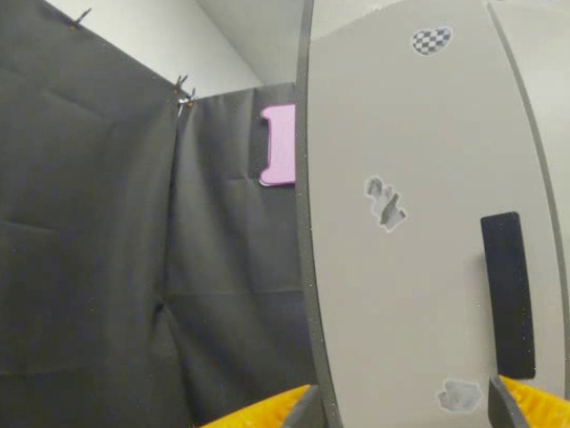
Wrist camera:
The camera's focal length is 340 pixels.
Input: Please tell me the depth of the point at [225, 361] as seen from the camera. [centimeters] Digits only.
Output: 99.9
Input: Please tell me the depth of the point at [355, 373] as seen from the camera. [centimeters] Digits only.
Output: 35.8
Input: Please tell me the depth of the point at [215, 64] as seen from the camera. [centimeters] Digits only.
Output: 219.6
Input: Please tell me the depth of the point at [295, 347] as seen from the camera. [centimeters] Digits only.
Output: 99.6
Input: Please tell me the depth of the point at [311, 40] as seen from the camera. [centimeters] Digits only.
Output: 49.9
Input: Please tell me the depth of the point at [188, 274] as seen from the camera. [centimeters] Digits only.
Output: 108.1
